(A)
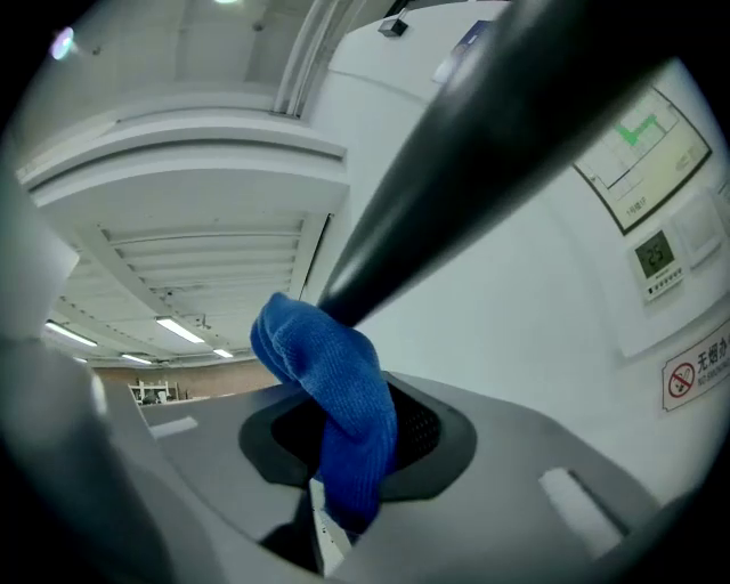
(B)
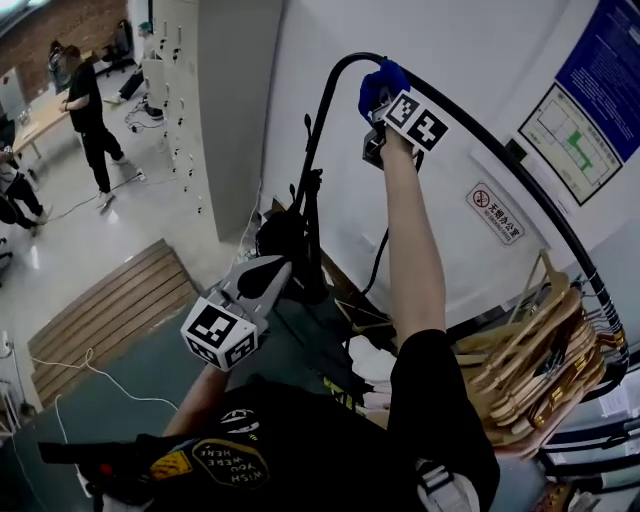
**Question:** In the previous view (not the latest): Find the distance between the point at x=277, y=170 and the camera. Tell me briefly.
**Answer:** 686 millimetres or so.

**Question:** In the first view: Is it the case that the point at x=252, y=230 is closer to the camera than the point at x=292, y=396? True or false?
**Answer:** false

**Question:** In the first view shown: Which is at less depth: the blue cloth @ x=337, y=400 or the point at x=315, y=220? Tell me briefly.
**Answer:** The blue cloth @ x=337, y=400, by the look of it.

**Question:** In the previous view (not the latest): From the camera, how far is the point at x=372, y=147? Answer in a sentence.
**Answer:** The depth is 669 millimetres.

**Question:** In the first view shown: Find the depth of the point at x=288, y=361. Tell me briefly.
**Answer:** 72 millimetres.

